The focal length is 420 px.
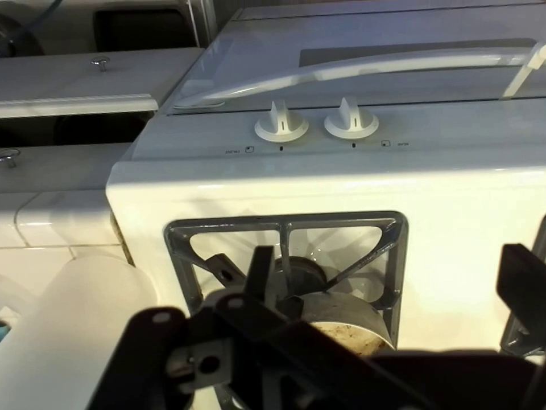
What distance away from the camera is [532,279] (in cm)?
12.8

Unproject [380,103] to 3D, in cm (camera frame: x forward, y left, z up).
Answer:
(47.8, -12.5, 11.8)

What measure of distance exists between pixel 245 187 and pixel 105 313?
0.198 m

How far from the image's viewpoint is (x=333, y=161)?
0.413 m

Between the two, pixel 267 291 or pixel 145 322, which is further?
pixel 267 291

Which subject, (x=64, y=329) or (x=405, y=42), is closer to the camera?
(x=64, y=329)

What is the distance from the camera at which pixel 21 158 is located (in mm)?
606

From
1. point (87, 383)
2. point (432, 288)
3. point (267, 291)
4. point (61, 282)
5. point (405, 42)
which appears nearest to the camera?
point (267, 291)

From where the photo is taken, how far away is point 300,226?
439mm

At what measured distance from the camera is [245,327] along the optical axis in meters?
0.105

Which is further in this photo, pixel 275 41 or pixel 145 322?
pixel 275 41

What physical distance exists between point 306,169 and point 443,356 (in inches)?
12.83

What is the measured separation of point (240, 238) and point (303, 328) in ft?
1.312

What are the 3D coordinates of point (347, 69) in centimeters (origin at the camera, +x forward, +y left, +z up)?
(48.7, -8.8, 16.0)

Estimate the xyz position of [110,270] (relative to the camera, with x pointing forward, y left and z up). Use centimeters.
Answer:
(48.0, 17.9, -7.2)

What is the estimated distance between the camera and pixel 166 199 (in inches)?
17.08

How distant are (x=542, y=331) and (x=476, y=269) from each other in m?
0.377

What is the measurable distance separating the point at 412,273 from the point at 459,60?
9.98 inches

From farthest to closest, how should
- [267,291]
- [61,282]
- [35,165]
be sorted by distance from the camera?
[35,165] → [61,282] → [267,291]

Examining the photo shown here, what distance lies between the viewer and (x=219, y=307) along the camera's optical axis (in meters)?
0.114

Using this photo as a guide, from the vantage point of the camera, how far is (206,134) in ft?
1.545

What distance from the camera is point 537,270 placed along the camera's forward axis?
126mm

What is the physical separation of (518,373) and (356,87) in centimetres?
46.5
